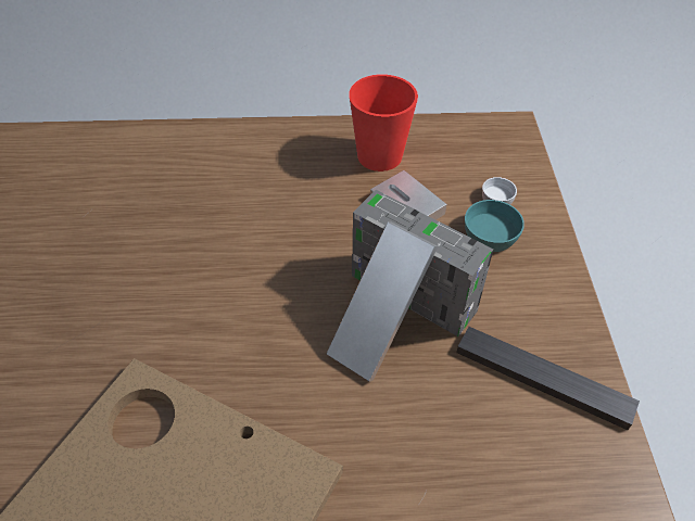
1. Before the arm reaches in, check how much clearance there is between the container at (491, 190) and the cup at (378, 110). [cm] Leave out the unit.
9.3
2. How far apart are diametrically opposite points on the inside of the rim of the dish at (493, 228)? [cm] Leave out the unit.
5.5
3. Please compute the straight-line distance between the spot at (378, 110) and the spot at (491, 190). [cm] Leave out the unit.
14.9
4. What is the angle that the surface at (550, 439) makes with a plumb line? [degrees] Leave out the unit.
90
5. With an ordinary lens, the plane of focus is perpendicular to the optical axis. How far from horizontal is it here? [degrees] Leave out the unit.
40
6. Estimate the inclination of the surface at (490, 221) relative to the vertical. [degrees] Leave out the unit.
90
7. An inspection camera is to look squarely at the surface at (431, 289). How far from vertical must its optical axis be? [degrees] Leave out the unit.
90
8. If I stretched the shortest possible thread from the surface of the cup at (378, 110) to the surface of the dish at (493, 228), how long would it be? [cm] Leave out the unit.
10.1
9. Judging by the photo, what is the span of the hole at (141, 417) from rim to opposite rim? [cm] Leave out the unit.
5.2
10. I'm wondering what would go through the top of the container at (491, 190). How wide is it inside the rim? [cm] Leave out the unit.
3.3
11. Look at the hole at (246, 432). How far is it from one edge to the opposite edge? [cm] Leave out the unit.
1.1
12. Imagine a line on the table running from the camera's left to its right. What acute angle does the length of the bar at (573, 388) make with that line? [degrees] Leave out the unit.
29
